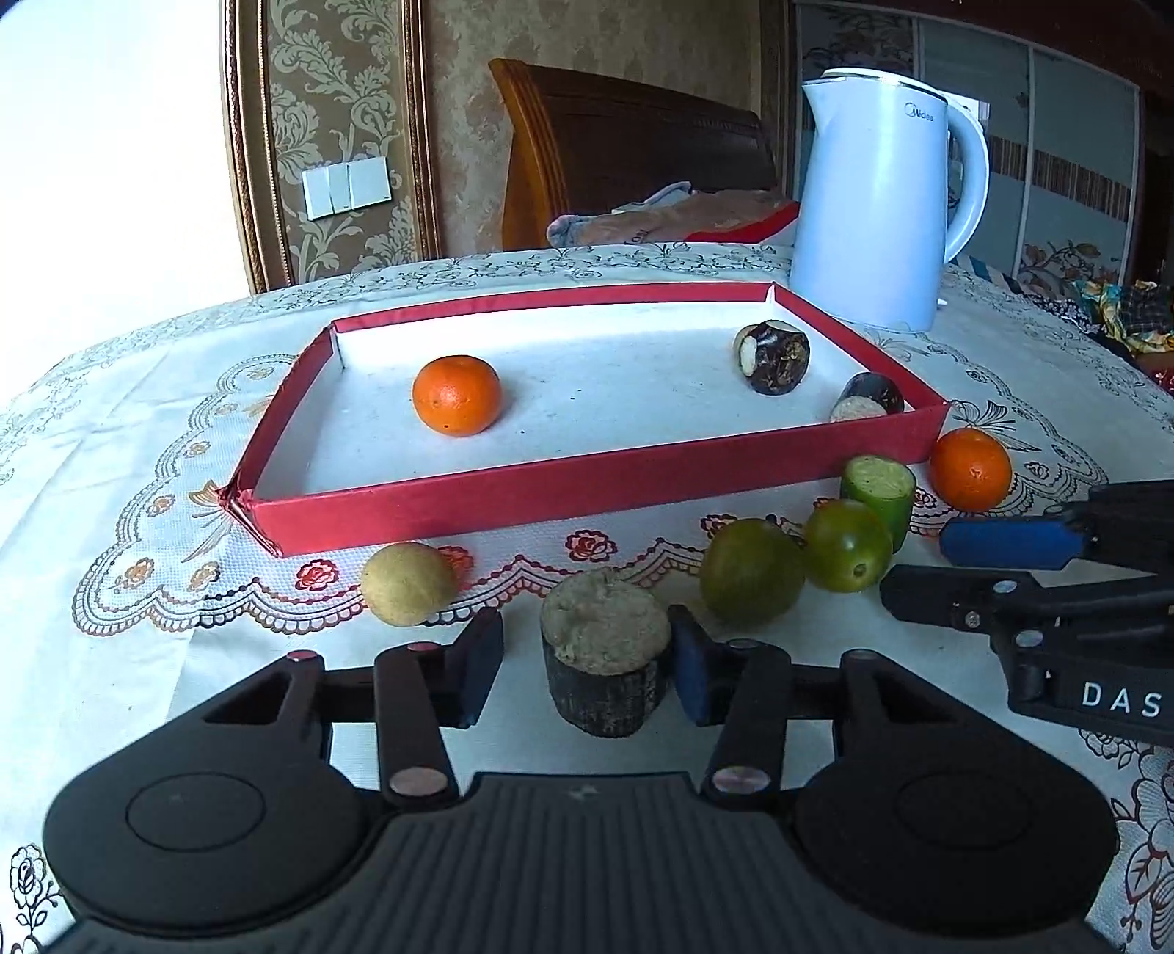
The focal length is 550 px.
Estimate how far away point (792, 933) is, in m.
0.035
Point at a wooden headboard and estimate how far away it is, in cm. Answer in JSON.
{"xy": [596, 144], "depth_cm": 121.1}
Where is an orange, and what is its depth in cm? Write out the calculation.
Position in the image: (458, 389)
Opposite edges: (412, 395), (502, 395)
Size in the image = 502 − 412 = 90 px
True size ≈ 4.3 cm
Depth = focal length × true size / size in the image = 550 × 4.3 / 90 = 26.3 cm
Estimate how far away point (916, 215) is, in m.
0.363
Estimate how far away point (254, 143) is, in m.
0.623
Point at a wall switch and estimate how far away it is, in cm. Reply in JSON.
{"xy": [368, 173], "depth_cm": 82.2}
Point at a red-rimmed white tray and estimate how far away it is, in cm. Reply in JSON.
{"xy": [629, 405], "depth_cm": 28.8}
